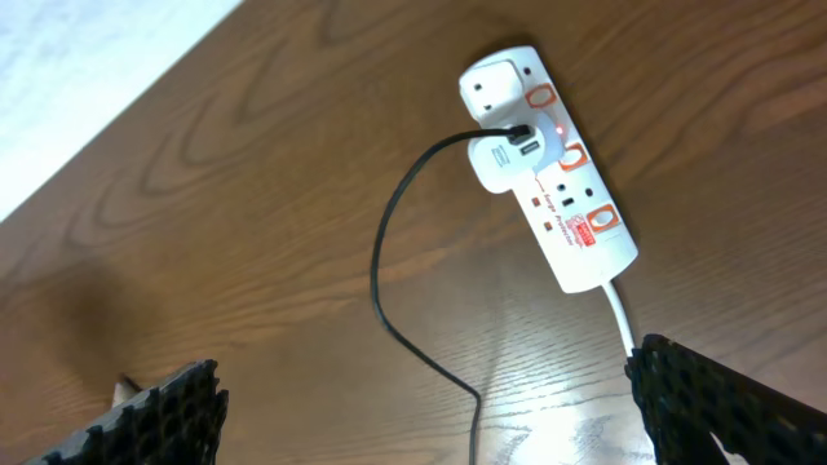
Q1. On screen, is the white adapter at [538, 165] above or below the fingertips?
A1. Above.

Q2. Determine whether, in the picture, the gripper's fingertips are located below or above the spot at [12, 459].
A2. Above.

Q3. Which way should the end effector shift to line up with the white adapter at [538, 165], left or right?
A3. Right.

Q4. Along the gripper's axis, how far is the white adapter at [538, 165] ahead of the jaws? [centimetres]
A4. 23.1 centimetres.

